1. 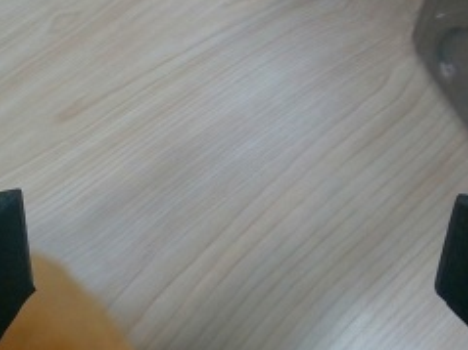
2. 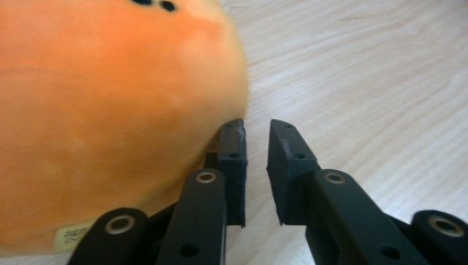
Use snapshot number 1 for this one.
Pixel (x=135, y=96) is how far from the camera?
0.226 metres
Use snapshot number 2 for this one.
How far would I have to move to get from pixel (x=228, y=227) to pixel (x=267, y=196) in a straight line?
0.029 metres
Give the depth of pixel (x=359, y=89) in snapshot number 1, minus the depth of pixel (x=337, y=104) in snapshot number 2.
0.054 metres
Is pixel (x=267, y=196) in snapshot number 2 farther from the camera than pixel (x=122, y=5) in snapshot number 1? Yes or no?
No
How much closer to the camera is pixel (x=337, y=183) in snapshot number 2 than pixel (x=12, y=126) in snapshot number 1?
0.146 metres
